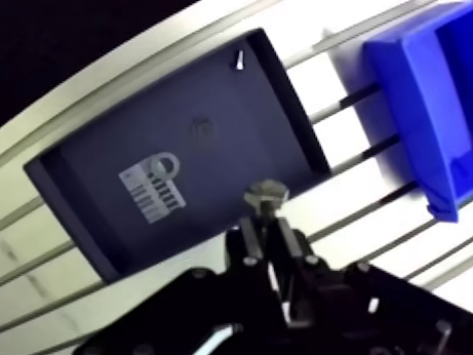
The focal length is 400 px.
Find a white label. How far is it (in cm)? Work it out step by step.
Position in the image: (154, 185)
Edge pixels: (143, 159), (171, 210)
Size in pixels = sqrt((171 - 143)^2 + (210 - 159)^2) = 58 px
Actual size ≈ 4.9 cm
Distance = focal length * actual size / size in pixels = 400 * 4.9 / 58 = 33.8 cm
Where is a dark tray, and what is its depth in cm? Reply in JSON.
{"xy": [202, 112], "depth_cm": 29.7}
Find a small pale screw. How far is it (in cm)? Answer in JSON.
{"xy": [240, 58], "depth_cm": 27.8}
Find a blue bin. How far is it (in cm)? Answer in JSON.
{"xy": [402, 91], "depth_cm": 25.1}
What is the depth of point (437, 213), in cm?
29.0
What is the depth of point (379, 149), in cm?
31.6
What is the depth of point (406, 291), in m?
0.114
